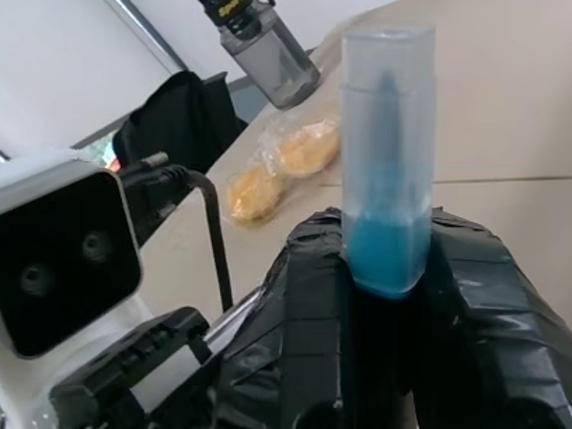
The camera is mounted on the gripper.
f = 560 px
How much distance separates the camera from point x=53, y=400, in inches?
5.8 in.
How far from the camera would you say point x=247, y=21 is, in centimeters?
69.8 cm.
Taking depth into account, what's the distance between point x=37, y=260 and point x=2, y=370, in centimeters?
3.3 cm.
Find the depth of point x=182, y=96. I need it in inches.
40.1 in.
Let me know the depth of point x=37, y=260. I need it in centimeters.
14.4 cm.
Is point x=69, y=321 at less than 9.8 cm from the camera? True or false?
False.
